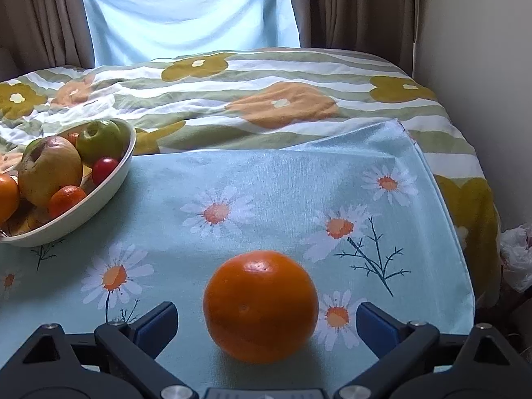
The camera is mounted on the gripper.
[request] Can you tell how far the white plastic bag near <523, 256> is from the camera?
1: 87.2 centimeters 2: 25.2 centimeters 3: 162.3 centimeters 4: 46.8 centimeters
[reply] 4
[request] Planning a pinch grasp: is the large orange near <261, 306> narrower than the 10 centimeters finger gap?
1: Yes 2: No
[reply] 1
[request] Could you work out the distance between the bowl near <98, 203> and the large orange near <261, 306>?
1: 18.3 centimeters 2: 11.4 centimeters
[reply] 1
